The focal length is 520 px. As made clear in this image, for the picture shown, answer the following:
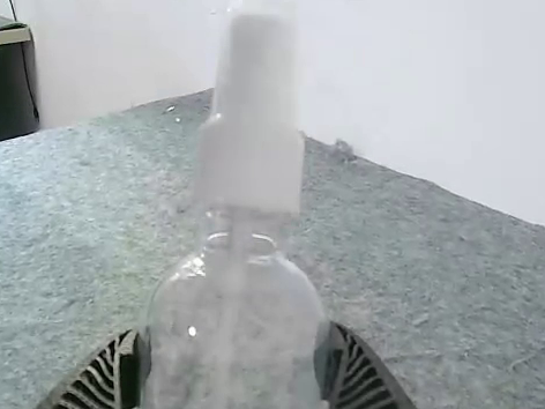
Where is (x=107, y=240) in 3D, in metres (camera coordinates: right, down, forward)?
(-0.137, 0.030, 0.429)

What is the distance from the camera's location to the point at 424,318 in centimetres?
37.2

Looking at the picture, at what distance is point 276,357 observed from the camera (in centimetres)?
11.8

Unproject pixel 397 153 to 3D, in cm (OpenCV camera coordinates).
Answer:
(14.1, -5.8, 59.8)

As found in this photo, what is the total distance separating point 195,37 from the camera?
0.821 metres

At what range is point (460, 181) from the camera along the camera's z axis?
1.859 ft

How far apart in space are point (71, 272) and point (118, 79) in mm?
702

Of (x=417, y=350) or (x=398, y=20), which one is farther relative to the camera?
(x=398, y=20)

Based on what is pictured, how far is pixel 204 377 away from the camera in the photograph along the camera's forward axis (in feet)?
0.380

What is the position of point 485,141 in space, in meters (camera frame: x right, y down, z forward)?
(0.214, -0.063, 0.538)

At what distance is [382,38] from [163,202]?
0.929 feet

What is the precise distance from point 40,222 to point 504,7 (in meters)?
0.444

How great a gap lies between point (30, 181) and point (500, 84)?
1.502 ft

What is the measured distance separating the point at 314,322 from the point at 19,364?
0.262 meters

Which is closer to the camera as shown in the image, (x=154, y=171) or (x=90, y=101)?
(x=154, y=171)

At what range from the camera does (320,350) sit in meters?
0.121

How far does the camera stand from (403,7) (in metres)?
0.535

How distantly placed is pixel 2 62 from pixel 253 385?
1.370 m

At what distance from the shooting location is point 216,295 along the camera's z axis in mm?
115

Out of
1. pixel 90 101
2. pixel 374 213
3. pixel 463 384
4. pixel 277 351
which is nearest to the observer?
pixel 277 351

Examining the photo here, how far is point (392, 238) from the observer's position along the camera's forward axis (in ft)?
1.480

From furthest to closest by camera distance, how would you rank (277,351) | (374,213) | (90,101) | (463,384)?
1. (90,101)
2. (374,213)
3. (463,384)
4. (277,351)

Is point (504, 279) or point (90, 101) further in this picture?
point (90, 101)
